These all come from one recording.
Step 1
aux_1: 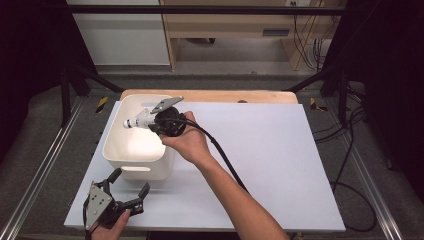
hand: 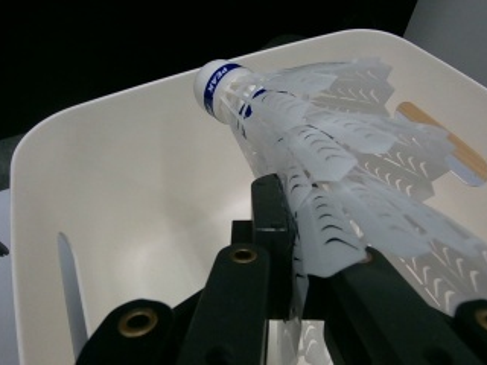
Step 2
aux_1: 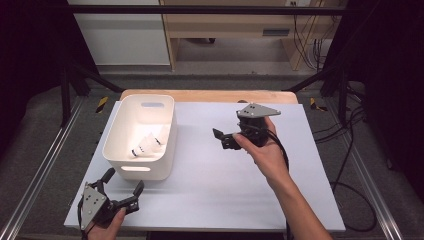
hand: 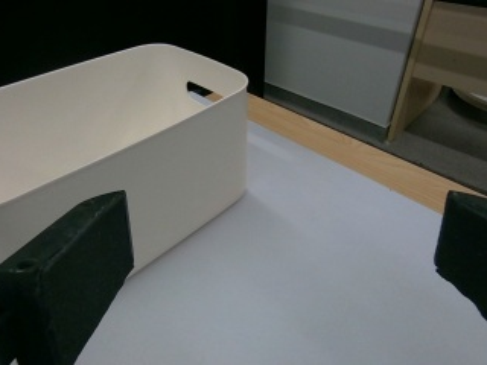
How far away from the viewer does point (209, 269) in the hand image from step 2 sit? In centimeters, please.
33.1 cm
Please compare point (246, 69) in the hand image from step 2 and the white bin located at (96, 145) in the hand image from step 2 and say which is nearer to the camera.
the white bin located at (96, 145) in the hand image from step 2
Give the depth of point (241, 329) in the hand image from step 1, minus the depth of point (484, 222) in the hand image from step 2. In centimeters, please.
-2.4 cm
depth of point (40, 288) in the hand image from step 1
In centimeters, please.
13.9 cm
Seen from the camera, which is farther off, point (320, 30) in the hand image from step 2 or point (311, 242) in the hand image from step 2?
point (320, 30) in the hand image from step 2
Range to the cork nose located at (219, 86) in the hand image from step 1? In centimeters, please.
12.4 cm
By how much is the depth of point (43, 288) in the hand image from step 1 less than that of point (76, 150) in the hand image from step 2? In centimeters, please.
26.0 cm
